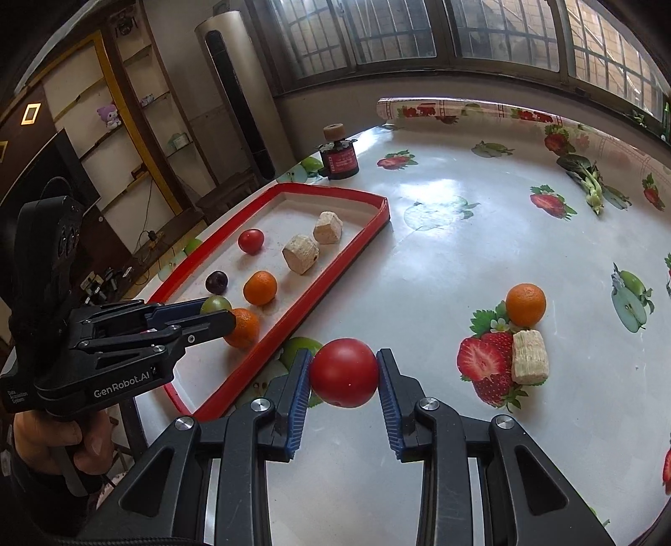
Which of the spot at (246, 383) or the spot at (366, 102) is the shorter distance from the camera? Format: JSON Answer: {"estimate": "spot at (246, 383)"}
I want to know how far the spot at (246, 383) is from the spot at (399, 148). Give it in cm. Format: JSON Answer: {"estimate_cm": 48.4}
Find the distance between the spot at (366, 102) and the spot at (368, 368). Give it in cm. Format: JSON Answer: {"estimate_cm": 169.5}
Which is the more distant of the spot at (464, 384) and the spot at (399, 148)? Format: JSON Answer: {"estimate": "spot at (399, 148)"}
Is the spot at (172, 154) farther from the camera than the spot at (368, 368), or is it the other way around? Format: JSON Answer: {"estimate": "spot at (172, 154)"}
